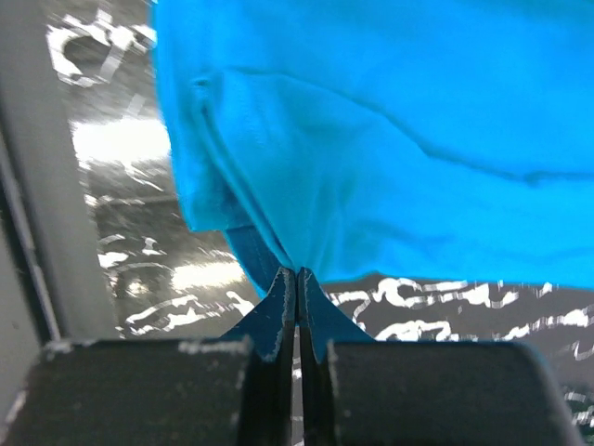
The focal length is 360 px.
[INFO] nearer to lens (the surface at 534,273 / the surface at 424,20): the surface at 424,20
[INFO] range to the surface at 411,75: 20.1 cm
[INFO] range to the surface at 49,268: 20.2 cm
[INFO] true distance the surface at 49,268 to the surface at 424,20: 24.6 cm
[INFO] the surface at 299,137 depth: 20.1 cm
